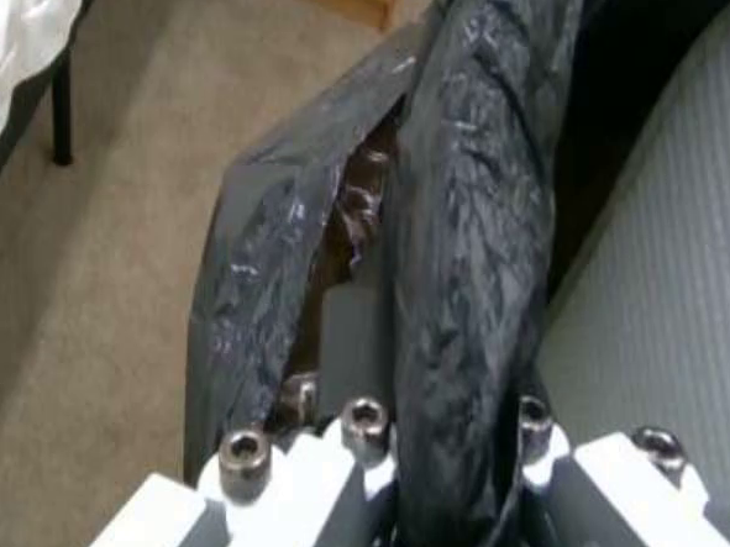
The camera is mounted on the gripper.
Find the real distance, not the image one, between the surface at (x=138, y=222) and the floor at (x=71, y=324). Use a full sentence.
The actual distance between the surface at (x=138, y=222) and the floor at (x=71, y=324) is close to 6.5 in.

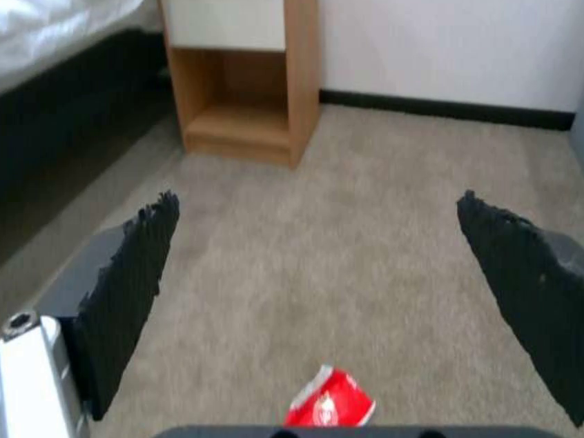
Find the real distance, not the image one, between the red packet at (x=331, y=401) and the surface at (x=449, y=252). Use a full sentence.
The actual distance between the red packet at (x=331, y=401) and the surface at (x=449, y=252) is close to 16.5 in.

